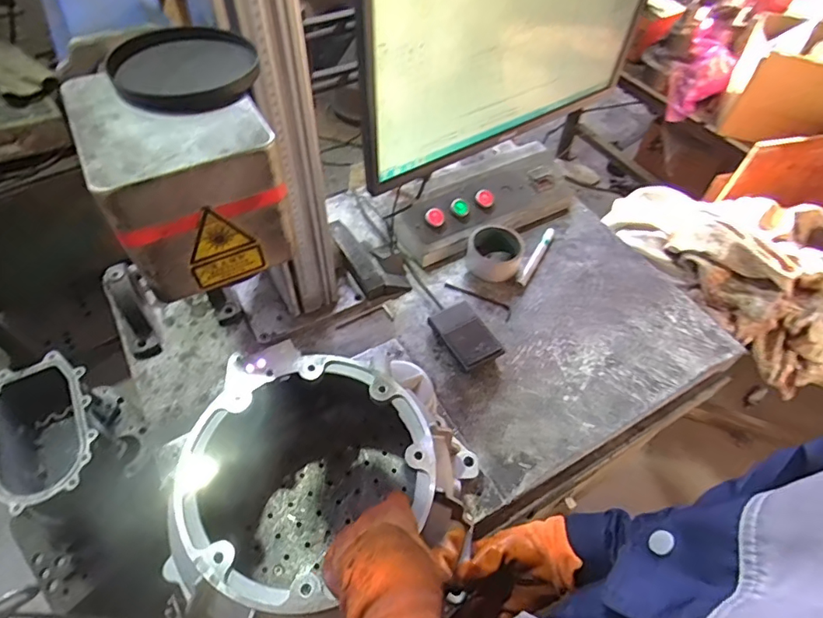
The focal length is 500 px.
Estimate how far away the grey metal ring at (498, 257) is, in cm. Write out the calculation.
Opposite edges: (465, 253), (523, 253)
True span across the line of sight: about 9.3 cm
Apparent span = 523 - 465 = 58 px
Depth = focal length * true span / apparent span = 500 * 9.3 / 58 = 80.2 cm
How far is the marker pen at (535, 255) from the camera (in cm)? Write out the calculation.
Opposite edges: (554, 229), (519, 285)
True span across the line of sight: about 11.0 cm
Apparent span = sqrt((554 - 519)^2 + (285 - 229)^2) = 66 px
Depth = focal length * true span / apparent span = 500 * 11.0 / 66 = 83.3 cm
